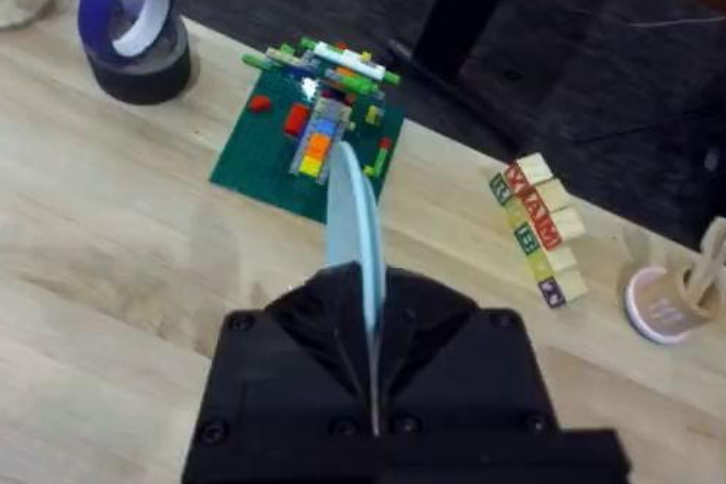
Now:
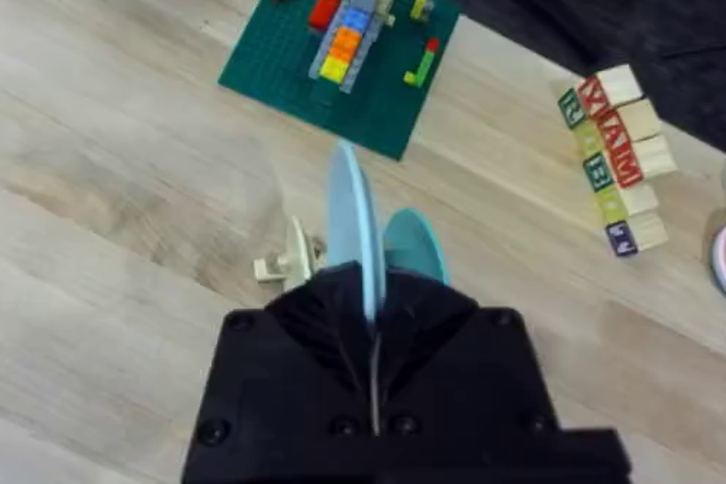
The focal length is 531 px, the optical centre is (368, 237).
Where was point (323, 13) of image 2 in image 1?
[296, 122]
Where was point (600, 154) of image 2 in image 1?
[527, 224]
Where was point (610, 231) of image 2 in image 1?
[542, 286]
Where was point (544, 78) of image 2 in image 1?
[476, 166]
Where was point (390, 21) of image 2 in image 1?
[351, 126]
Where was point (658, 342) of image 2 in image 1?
[592, 378]
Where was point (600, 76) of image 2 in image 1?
[519, 162]
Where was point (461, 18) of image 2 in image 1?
[405, 121]
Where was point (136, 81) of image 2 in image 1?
[139, 183]
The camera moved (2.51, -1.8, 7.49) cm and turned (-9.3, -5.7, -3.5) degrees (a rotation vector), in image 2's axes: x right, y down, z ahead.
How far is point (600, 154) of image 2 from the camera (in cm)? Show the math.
Match in image 1: (527, 224)
Lens distortion: small
With the camera's turn undone = (527, 224) rotated by (9.3, 5.7, 3.5) degrees = (593, 147)
Shift in x = 593 - 600 = -7 px, too small to triangulate
Depth by eye ≈ 44.1 cm
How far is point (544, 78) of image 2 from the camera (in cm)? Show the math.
Match in image 1: (476, 166)
Lens distortion: small
With the camera's turn undone = (476, 166) rotated by (9.3, 5.7, 3.5) degrees = (545, 81)
Shift in y = 81 - 78 = 3 px, too small to triangulate
Depth by eye ≈ 47.5 cm
